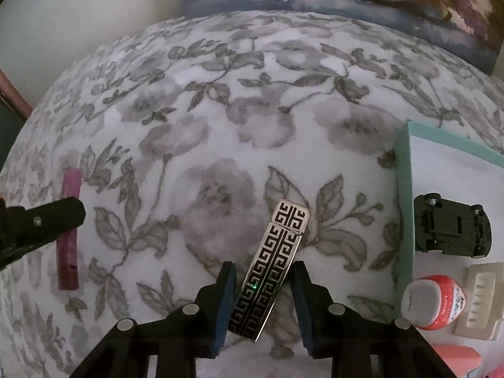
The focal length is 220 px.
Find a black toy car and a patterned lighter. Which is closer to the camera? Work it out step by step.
Black toy car: at (450, 228), depth ~ 9.3 cm
Patterned lighter: at (260, 289), depth ~ 11.9 cm
Comparison: 9.3 < 11.9
Closer to the camera: black toy car
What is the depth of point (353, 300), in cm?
11.5
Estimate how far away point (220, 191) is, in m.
0.149
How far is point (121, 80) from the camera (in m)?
0.235
